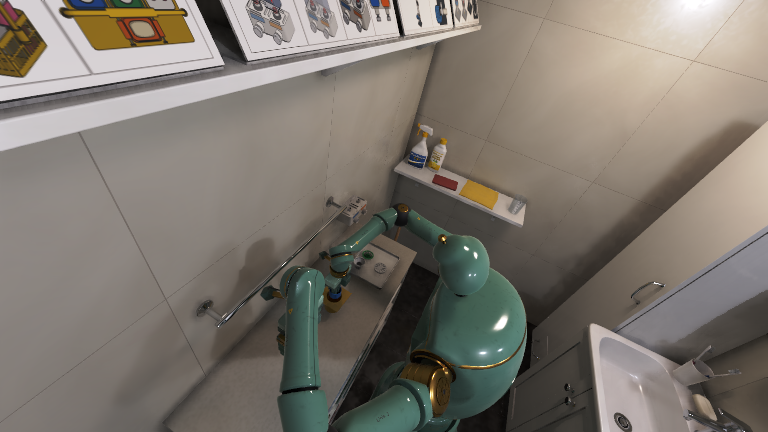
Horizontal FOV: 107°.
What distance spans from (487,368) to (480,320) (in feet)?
0.356

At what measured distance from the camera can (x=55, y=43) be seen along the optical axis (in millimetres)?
191

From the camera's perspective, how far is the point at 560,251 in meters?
1.827

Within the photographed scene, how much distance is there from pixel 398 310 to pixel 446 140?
4.030ft

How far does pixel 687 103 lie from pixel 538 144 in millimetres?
572

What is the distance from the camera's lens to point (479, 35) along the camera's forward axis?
55.75 inches

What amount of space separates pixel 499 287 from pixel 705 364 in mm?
1038

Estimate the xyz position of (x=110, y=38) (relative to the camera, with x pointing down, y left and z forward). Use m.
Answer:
(-0.133, 0.205, 0.215)

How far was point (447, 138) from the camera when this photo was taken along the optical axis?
1760mm

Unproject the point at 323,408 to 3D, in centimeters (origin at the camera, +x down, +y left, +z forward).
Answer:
(31.8, 10.0, 47.5)

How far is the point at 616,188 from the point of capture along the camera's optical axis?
150.6cm

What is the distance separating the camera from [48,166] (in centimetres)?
35.9

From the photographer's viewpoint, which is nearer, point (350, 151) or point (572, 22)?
point (350, 151)

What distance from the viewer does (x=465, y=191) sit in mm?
1707

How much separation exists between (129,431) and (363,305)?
752 millimetres

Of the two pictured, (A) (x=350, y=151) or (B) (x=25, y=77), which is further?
(A) (x=350, y=151)

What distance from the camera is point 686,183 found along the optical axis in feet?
4.488

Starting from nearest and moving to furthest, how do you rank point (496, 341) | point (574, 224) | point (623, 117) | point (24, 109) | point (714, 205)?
1. point (24, 109)
2. point (496, 341)
3. point (714, 205)
4. point (623, 117)
5. point (574, 224)

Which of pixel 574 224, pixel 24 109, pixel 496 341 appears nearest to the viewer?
pixel 24 109

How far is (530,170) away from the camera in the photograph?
1.647 metres

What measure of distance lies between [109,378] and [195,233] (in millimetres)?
330

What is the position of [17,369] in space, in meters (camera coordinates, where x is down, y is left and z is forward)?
(0.228, 0.544, 0.427)

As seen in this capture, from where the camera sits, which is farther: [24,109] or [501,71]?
[501,71]
